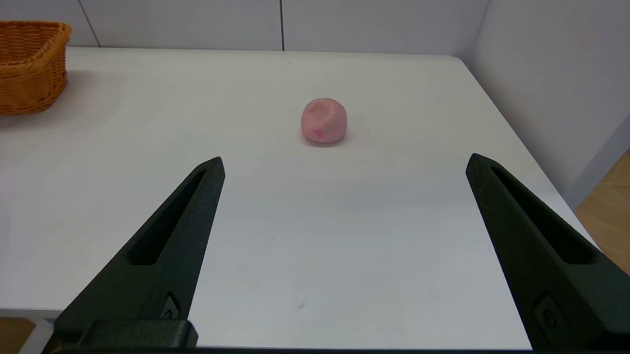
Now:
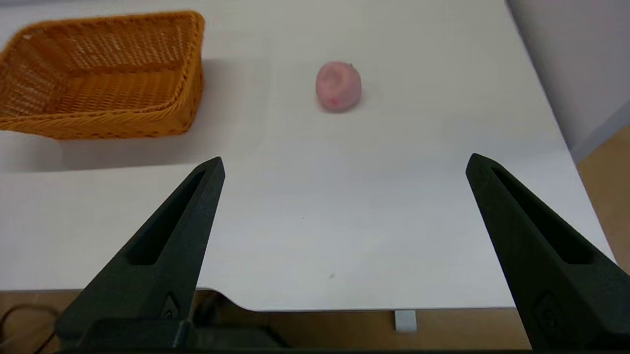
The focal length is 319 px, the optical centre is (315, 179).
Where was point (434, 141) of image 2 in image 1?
[421, 177]
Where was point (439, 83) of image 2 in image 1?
[423, 133]
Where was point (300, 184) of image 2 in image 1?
[272, 203]
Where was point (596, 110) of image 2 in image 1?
[581, 151]
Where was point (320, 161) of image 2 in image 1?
[298, 184]
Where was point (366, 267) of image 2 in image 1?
[342, 295]
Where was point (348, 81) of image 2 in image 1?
[334, 113]
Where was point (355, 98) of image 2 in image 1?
[342, 132]
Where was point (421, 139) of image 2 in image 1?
[407, 174]
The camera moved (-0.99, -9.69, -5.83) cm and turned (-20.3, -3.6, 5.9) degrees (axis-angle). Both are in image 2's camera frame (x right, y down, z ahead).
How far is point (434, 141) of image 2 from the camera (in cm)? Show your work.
Match in image 1: (421, 177)
Lens distortion: small
With the camera's turn undone = (421, 177) rotated by (20.3, 3.6, -5.9) degrees = (446, 44)
Parallax in y = 44 - 141 = -97 px
Pixels from centre = 44 - 179 = -135 px
Depth = (focal length × move down - pixels from centre × move ahead) / parallax = (319 × (-9.69) - (-135) × (-5.83)) / (-97) = (-3091.11 - 787.05) / (-97) = -3878.16 / (-97) = 40.0 cm
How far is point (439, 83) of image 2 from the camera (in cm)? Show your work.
Match in image 1: (423, 133)
Lens distortion: small
With the camera's turn undone = (423, 133) rotated by (20.3, 3.6, -5.9) degrees = (450, -12)
Parallax in y = -12 - 83 = -95 px
Pixels from centre = -12 - 179 = -191 px
Depth = (focal length × move down - pixels from centre × move ahead) / parallax = (319 × (-9.69) - (-191) × (-5.83)) / (-95) = (-3091.11 - 1113.53) / (-95) = -4204.64 / (-95) = 44.3 cm
